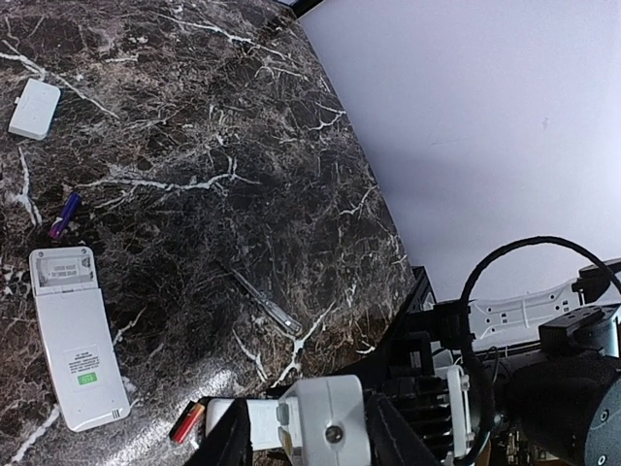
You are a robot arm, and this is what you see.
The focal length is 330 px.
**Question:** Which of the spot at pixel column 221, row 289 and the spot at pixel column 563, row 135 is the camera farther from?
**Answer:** The spot at pixel column 563, row 135

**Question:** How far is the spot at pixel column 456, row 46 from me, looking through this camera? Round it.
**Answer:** Approx. 0.58m

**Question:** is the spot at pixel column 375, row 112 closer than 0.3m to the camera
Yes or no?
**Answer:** No

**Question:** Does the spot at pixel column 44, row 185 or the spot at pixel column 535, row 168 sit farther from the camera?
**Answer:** The spot at pixel column 535, row 168

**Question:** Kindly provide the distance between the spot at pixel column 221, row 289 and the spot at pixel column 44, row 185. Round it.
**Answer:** Approx. 0.20m

